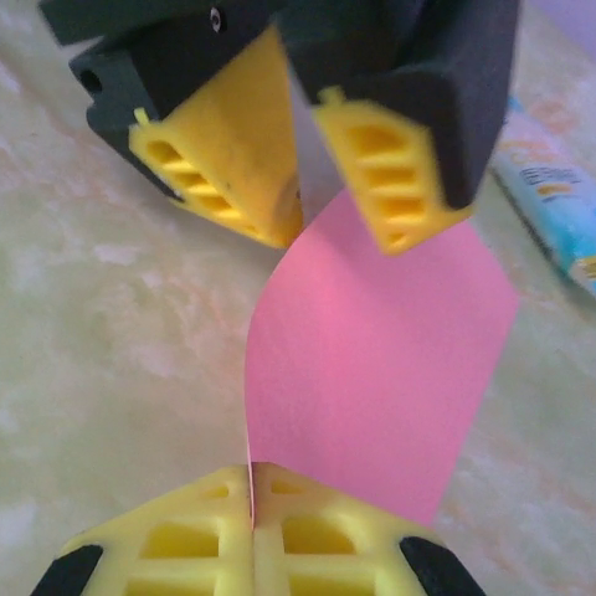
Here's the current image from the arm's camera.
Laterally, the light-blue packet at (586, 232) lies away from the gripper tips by 176 mm to the right.
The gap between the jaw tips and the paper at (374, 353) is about 90 mm.
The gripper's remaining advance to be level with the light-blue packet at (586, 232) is 168 mm.
